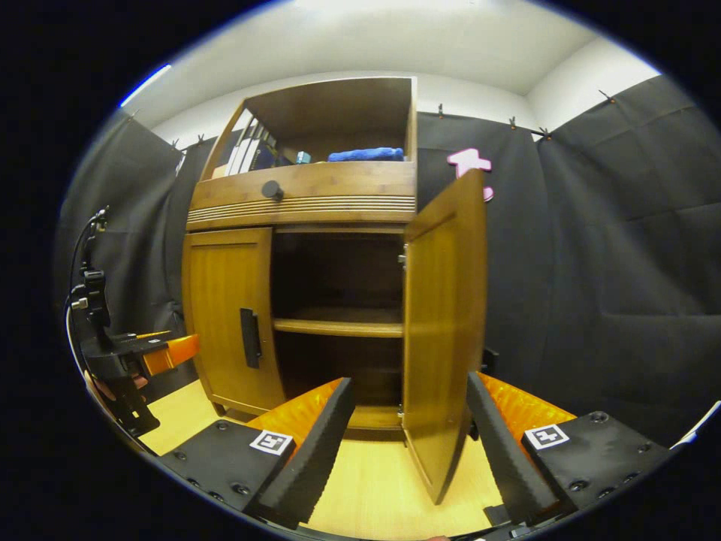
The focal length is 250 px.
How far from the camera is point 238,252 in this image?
498mm

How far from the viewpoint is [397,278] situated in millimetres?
840

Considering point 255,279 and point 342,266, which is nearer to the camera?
point 255,279

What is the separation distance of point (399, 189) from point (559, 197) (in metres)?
0.873

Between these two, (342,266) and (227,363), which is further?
(342,266)

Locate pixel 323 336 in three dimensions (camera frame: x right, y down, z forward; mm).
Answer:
(-147, 282, 874)

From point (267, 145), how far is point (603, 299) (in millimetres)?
1351

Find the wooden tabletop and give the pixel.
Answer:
(373, 488)

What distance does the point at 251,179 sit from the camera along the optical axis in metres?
0.499

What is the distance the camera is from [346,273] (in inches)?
34.06

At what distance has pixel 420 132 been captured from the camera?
0.888 meters

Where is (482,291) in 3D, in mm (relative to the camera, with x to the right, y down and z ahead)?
(90, 17, 160)

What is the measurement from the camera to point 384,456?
0.436m

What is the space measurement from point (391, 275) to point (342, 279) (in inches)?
6.95

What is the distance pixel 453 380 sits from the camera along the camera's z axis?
193 mm

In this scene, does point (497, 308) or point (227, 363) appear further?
point (497, 308)

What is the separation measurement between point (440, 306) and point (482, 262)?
0.325 feet

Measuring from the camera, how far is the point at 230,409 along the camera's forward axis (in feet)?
1.976
